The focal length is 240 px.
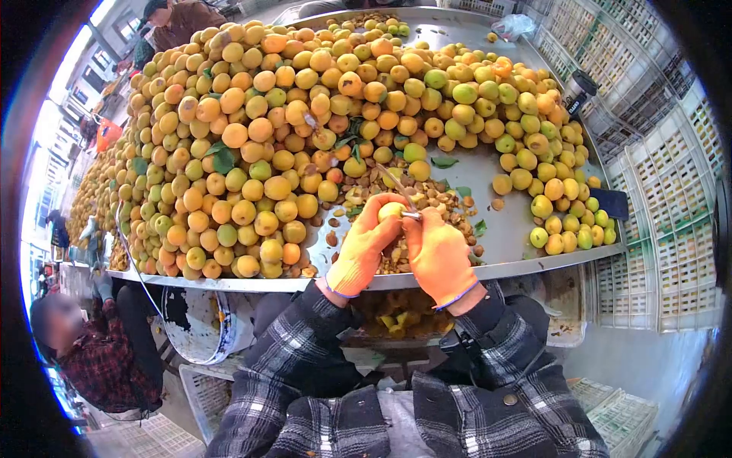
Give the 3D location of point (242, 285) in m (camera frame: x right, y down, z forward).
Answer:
(-0.267, 0.103, 0.407)

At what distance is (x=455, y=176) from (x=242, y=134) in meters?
0.45

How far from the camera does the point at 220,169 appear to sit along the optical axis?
1.237ft

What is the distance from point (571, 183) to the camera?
0.39 metres

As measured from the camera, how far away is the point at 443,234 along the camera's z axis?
277 mm

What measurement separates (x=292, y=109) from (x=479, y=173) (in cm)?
42.8

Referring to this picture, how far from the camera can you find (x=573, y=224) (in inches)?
16.11

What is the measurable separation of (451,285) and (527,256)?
0.28 metres

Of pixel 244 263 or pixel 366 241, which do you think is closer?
pixel 366 241

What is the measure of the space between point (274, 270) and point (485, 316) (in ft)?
1.27

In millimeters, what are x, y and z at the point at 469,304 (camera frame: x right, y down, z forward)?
(123, 91, 281)

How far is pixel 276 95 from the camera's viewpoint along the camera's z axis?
1.192 feet

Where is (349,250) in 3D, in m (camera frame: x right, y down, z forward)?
(-0.033, 0.020, 0.288)

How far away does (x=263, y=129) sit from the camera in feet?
1.15

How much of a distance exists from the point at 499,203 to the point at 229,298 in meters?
0.71

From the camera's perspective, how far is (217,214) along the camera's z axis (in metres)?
0.36

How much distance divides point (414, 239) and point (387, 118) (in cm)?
29.1

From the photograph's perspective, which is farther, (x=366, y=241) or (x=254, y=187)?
(x=254, y=187)

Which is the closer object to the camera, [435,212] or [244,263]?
[435,212]

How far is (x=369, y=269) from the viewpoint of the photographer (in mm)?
289

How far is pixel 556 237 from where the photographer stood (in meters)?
0.39
